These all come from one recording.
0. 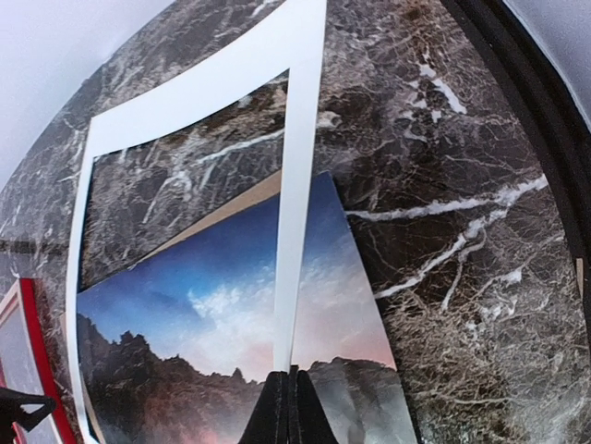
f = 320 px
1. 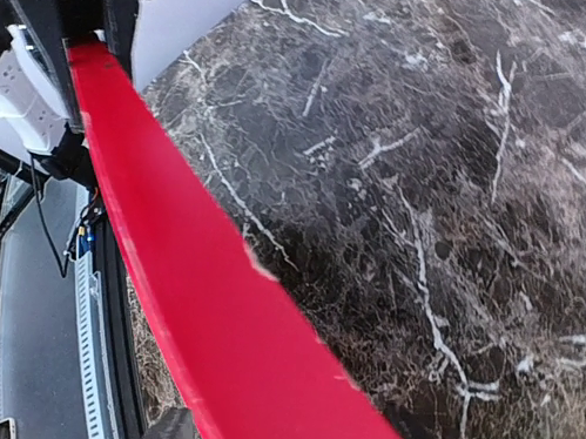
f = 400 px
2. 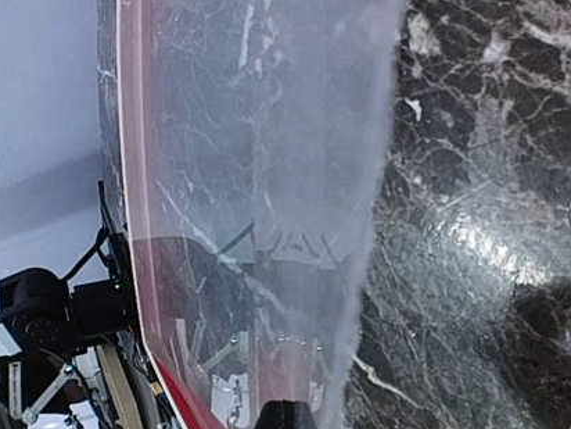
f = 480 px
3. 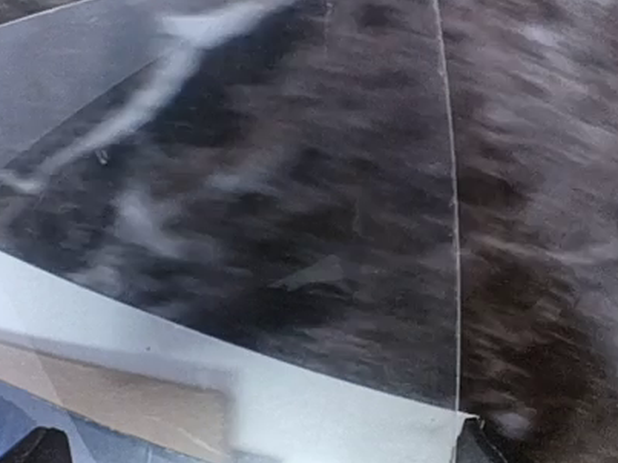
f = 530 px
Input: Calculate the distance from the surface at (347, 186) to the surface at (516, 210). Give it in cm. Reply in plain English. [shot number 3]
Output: The distance from the surface at (347, 186) to the surface at (516, 210) is 3 cm.
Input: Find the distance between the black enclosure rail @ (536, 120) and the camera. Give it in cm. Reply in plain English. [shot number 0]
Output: In camera coordinates, the black enclosure rail @ (536, 120) has a depth of 13 cm.
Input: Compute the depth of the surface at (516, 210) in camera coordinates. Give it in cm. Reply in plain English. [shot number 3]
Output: The image puts the surface at (516, 210) at a depth of 9 cm.
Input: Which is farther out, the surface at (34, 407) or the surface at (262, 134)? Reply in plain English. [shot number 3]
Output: Comparing the surface at (34, 407) with the surface at (262, 134), the object at greater depth is the surface at (34, 407).
